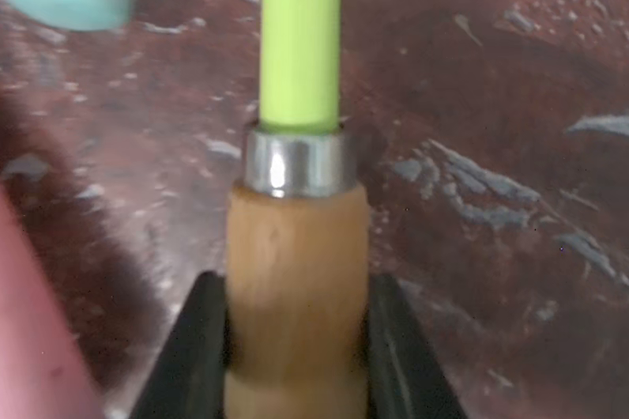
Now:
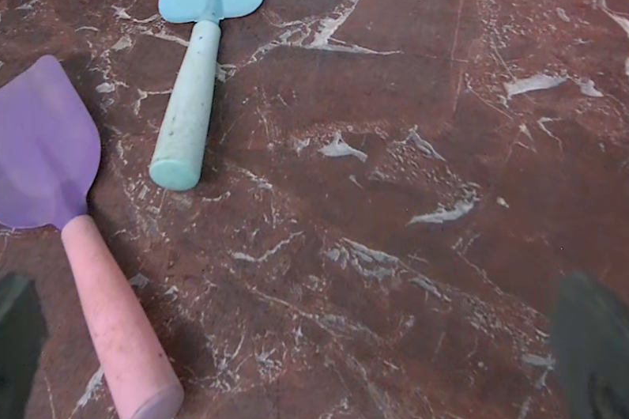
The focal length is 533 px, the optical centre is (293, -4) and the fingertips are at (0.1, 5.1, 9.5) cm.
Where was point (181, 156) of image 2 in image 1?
out of view
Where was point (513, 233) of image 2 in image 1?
out of view
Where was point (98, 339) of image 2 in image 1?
out of view
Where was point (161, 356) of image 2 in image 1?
[61, 369]
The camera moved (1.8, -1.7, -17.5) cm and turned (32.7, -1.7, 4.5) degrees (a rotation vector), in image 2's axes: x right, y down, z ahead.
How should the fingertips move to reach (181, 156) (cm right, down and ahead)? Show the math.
Same point in image 1: out of view, so can't triangulate
Depth by eye ≈ 26.6 cm
Right of the camera ≈ -5.6 cm
Down from the camera ≈ 7.5 cm
From the fingertips = (right, down, depth) - fingertips = (-5.6, 7.5, 26.6) - (0.1, 5.1, 9.5) = (-5.7, 2.4, 17.1) cm
Would the fingertips close on that exact spot? no
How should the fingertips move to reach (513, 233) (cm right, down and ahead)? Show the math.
Same point in image 1: out of view, so can't triangulate
Depth by eye ≈ 25.8 cm
Right of the camera ≈ 10.7 cm
Down from the camera ≈ 10.7 cm
From the fingertips = (right, down, depth) - fingertips = (10.7, 10.7, 25.8) - (0.1, 5.1, 9.5) = (10.6, 5.6, 16.3) cm
Would the fingertips close on that exact spot? no
